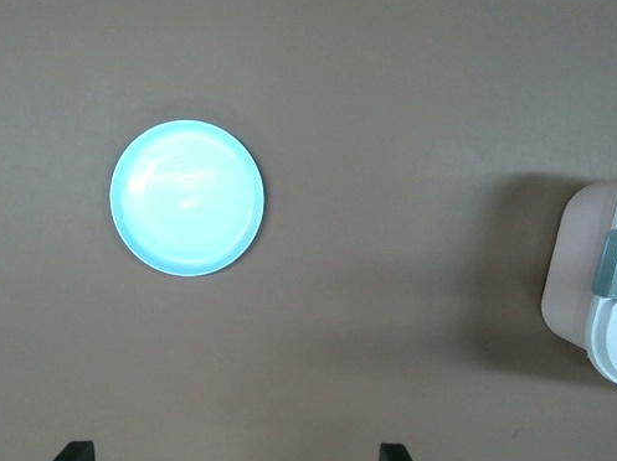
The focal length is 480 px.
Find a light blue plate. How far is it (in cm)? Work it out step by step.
Position in the image: (186, 184)
Edges: (187, 120), (187, 275)
Apparent size = 275 − 120 = 155 px
Actual size ≈ 18.5 cm
Depth = focal length × actual size ÷ apparent size = 480 × 18.5 ÷ 155 = 57.3 cm
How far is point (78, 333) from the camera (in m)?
0.625
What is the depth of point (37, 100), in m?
0.580
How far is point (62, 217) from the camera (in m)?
0.602
